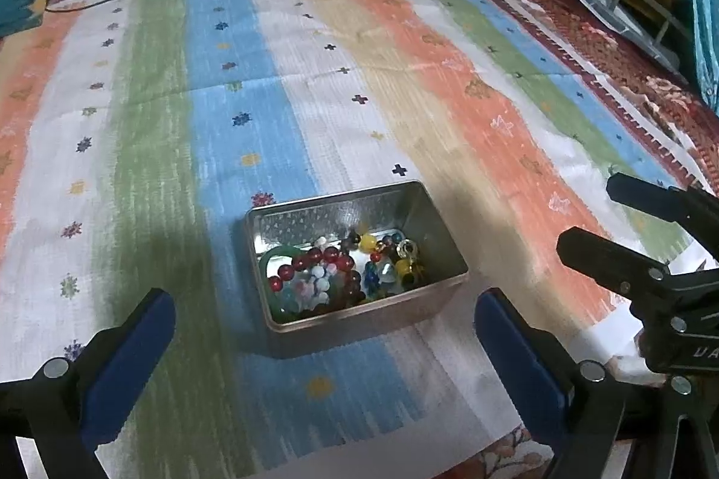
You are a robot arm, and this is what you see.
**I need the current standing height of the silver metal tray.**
6.4 centimetres

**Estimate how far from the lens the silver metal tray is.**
31.1 centimetres

